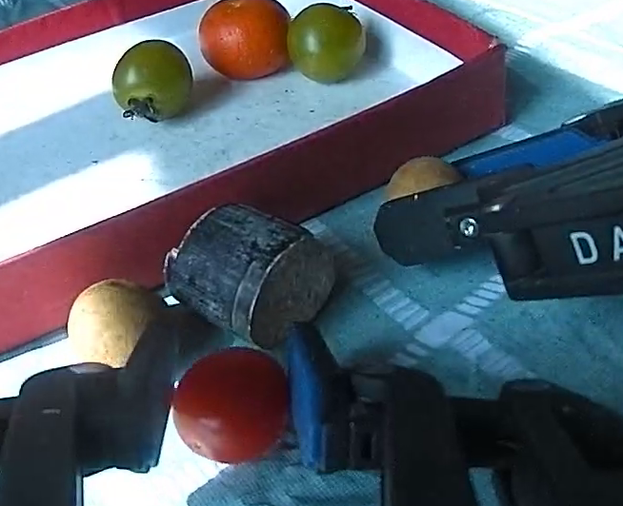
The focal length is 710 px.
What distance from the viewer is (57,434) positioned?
83 mm

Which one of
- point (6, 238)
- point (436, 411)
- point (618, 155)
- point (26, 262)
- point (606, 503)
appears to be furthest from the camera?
point (6, 238)

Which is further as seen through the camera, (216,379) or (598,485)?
(216,379)

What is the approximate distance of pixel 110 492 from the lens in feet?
0.53

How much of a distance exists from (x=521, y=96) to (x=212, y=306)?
17.2 cm

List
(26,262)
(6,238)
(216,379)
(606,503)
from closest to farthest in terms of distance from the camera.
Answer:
(606,503) → (216,379) → (26,262) → (6,238)

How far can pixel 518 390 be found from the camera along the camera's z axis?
98 millimetres

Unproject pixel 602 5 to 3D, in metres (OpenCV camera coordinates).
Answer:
(0.164, -0.131, 0.351)

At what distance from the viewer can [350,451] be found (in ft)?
0.36

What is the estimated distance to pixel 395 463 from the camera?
0.267ft

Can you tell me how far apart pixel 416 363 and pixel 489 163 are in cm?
6.4

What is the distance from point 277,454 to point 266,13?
0.21 meters

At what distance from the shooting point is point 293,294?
0.19 metres

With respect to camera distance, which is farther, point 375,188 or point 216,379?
point 375,188

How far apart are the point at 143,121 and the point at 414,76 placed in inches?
4.83

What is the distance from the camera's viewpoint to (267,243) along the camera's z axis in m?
0.18

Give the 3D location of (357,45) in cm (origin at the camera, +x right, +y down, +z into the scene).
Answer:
(2.1, -9.0, 30.0)

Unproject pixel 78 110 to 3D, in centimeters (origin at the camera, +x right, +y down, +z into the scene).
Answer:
(-10.9, -6.6, 31.6)

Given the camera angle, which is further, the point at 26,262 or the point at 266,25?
the point at 266,25

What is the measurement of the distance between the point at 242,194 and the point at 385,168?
0.06 metres

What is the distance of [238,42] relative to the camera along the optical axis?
12.05 inches

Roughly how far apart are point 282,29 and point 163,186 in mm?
100

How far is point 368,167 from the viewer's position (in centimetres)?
23.8
